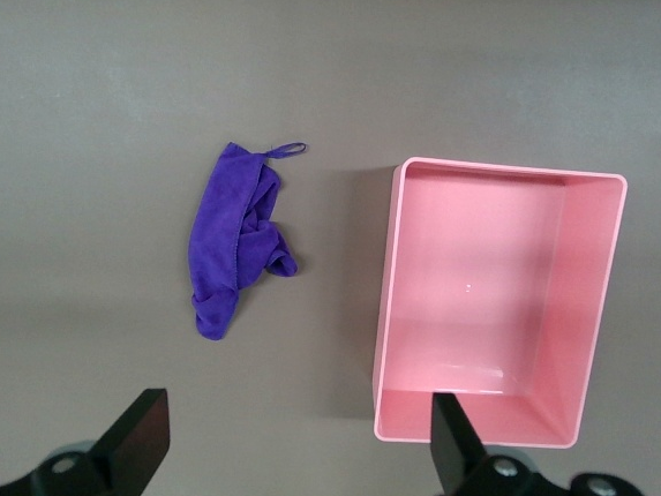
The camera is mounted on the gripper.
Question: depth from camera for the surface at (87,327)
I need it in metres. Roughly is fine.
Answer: 0.58 metres

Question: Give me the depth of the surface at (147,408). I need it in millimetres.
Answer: 135 millimetres

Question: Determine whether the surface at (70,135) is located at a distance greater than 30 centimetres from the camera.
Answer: yes

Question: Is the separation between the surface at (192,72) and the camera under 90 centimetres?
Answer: yes

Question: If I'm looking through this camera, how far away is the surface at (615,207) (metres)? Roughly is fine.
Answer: 0.47 metres

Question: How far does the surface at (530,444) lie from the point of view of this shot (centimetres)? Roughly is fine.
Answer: 53 centimetres

